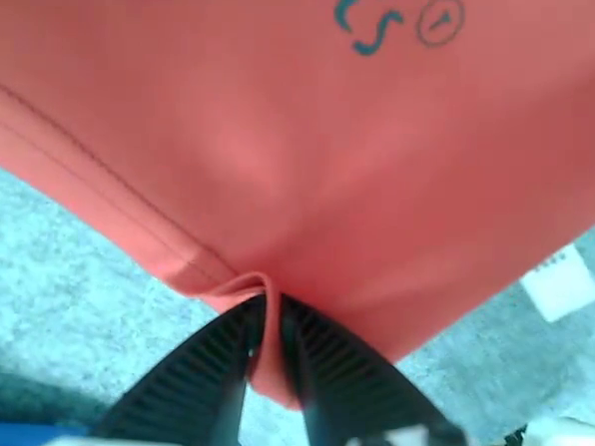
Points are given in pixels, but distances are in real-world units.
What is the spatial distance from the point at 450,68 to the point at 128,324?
123mm

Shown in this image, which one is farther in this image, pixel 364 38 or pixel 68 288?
pixel 68 288

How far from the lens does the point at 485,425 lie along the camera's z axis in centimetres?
20.8

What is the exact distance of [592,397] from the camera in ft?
0.67

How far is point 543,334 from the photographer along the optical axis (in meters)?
0.18

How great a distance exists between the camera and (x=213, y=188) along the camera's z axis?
4.72 inches

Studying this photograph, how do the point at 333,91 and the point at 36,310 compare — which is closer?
the point at 333,91

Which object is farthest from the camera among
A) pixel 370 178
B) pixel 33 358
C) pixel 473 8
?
pixel 33 358

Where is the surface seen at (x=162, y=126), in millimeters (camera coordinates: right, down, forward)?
(-33, -23, 109)

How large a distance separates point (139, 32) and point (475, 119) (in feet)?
0.28

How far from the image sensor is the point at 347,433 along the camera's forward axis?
78mm

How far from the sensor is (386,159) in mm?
121

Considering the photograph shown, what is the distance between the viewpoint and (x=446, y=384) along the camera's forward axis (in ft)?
0.63

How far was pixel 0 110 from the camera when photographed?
10.1cm

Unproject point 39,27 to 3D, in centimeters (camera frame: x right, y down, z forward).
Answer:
(-5.3, -4.0, 9.4)

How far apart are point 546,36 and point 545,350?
5.25 inches

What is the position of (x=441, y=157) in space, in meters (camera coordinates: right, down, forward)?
(0.039, -0.018, 0.122)

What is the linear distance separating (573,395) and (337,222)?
155 mm

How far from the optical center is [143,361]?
158mm

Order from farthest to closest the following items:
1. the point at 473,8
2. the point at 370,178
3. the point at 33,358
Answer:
the point at 33,358, the point at 370,178, the point at 473,8

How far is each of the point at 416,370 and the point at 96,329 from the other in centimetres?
12.4

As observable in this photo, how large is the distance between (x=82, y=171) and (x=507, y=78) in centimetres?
10.7

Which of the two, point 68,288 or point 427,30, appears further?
point 68,288
